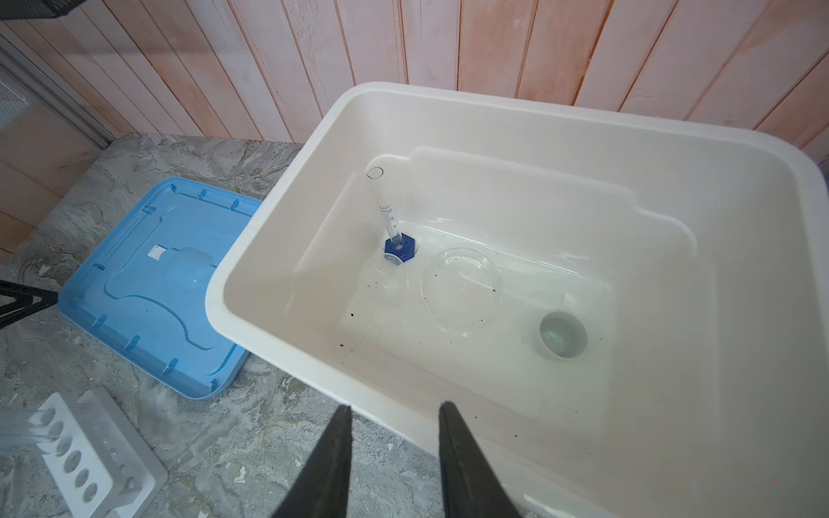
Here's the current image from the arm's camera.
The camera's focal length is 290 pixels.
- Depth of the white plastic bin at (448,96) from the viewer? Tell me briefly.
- Depth: 24.5 cm.
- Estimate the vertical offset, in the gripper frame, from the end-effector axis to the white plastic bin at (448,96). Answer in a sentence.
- Go 8.9 cm up.
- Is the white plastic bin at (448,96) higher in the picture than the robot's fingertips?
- Yes.
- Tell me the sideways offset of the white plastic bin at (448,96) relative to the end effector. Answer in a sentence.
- It's 4.9 cm right.
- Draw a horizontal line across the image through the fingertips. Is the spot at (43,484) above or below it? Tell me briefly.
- The spot at (43,484) appears below the fingertips in the image.
